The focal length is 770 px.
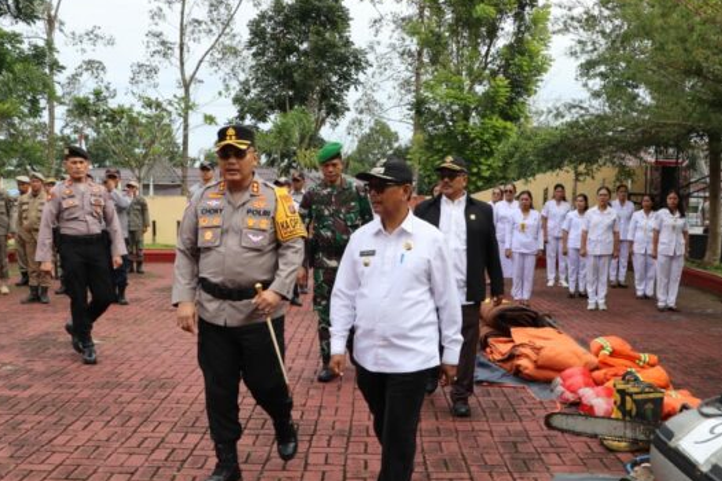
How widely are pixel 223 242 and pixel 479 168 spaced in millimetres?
12745

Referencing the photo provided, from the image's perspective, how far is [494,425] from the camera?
5469 millimetres

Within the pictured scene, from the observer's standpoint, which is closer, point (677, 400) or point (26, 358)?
point (677, 400)

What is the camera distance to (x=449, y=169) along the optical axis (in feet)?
18.6

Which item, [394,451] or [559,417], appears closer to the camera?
[394,451]

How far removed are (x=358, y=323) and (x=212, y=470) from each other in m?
1.59

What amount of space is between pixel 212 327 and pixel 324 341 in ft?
8.76

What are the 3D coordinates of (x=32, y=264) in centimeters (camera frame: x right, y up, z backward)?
(-513, -38, -1226)

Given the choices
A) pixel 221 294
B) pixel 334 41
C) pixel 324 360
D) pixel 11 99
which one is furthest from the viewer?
pixel 334 41

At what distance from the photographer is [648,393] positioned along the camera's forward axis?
4.99 metres

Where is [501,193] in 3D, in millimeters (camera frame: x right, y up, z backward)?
(2555, 856, -13985)

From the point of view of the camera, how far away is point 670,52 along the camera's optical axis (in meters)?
8.29

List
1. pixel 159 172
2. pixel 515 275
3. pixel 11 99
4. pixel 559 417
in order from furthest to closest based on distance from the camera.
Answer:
pixel 159 172
pixel 11 99
pixel 515 275
pixel 559 417

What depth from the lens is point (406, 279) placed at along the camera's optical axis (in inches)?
141

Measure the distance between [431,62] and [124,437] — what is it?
1423cm

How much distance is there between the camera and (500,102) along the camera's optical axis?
16064 mm

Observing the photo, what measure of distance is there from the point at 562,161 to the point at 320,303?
30.1ft

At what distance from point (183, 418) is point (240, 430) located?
1496 mm

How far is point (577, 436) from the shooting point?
16.9ft

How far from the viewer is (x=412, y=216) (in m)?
3.75

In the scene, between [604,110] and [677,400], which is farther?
[604,110]

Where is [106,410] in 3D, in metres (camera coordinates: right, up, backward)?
(-1.91, -1.28, -5.82)

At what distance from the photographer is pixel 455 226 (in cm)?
571
